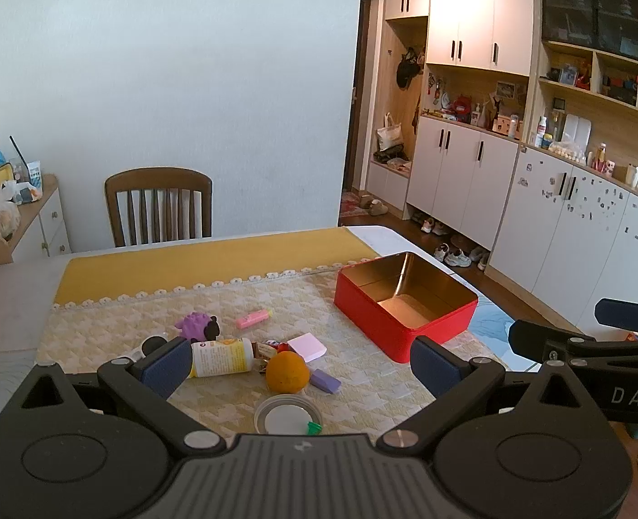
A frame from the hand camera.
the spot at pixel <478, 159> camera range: 2.119 m.
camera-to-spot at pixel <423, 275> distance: 0.624 m.
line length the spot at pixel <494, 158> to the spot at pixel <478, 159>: 0.131 m.
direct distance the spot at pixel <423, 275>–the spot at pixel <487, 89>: 2.387 m.
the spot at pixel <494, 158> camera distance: 2.009 m.
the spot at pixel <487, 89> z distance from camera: 2.206 m.
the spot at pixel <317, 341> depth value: 0.472 m.
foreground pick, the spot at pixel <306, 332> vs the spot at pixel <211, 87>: The spot at pixel <306, 332>.
